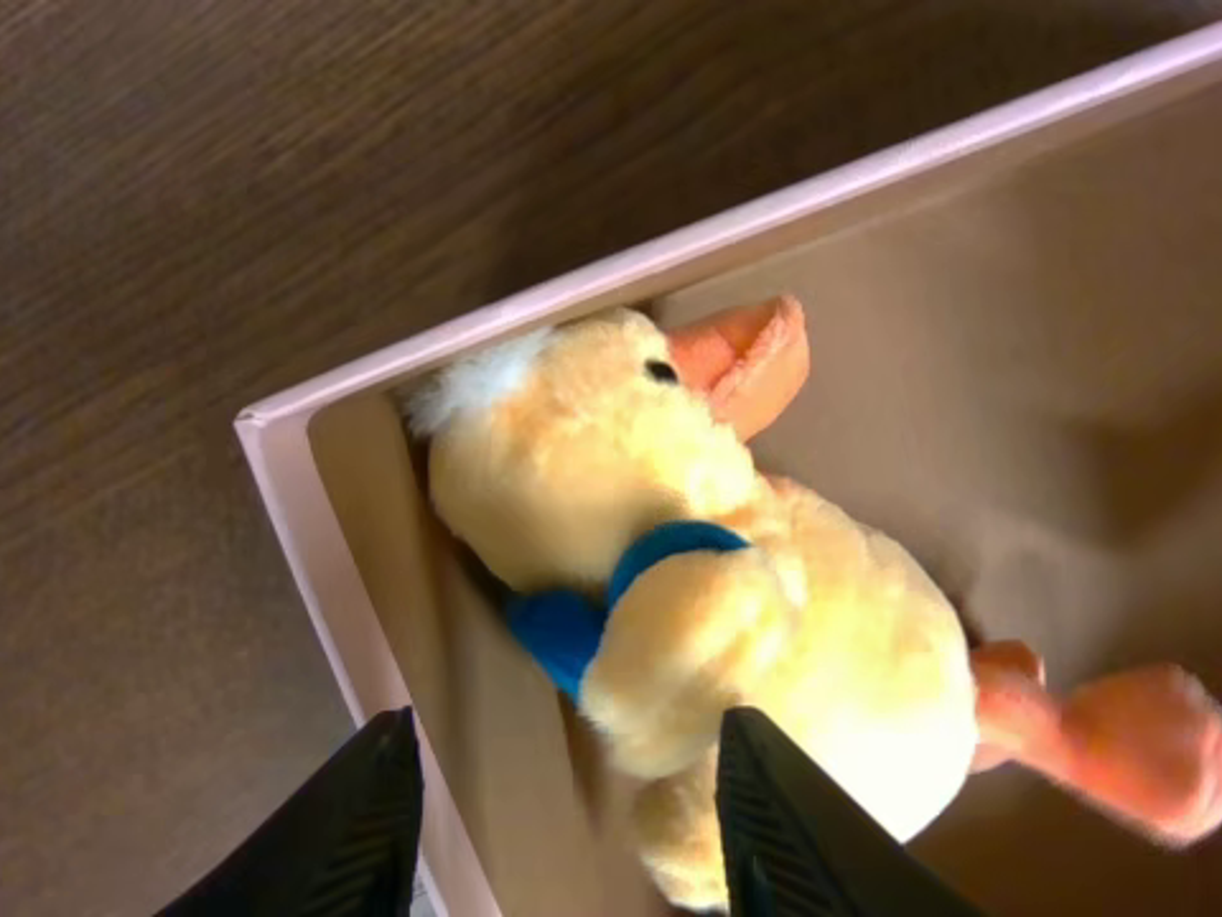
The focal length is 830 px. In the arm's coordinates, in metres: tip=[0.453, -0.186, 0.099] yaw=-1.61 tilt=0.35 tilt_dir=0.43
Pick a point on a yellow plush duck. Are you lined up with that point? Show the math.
Yellow plush duck: pixel (716, 597)
Spot straight below the gripper: (592, 684)
Error right in the picture ≈ 0.017 m
Error up in the picture ≈ 0.013 m
Picture right, in the arm's axes = (cos(yaw), sin(yaw)) = (cos(-1.61), sin(-1.61)) = (-0.039, -0.999)
Picture up, in the arm's axes = (-sin(yaw), cos(yaw)) = (0.999, -0.039)
Move = error right × picture right + error up × picture up = 0.017 × (-0.039, -0.999) + 0.013 × (0.999, -0.039) = (0.012, -0.017) m
Goal = tip + move = (0.453, -0.186) + (0.012, -0.017) = (0.465, -0.203) m
Distance to move = √(0.012² + (-0.017)²) = 0.021 m
Lined up (within 0.02 m)? 0.021 ≥ 0.02, so no
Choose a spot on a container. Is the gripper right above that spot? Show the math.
Container: pixel (1085, 276)
Spot straight below the gripper: (592, 684)
Error right in the picture ≈ 0.093 m
Error up in the picture ≈ 0.062 m
Picture right, in the arm's axes = (cos(yaw), sin(yaw)) = (cos(-1.61), sin(-1.61)) = (-0.039, -0.999)
Picture up, in the arm's axes = (-sin(yaw), cos(yaw)) = (0.999, -0.039)
Move = error right × picture right + error up × picture up = 0.093 × (-0.039, -0.999) + 0.062 × (0.999, -0.039) = (0.058, -0.095) m
Goal = tip + move = (0.453, -0.186) + (0.058, -0.095) = (0.511, -0.281) m
Distance to move = √(0.058² + (-0.095)²) = 0.111 m
Lined up (within 0.02 m)? 0.111 ≥ 0.02, so no
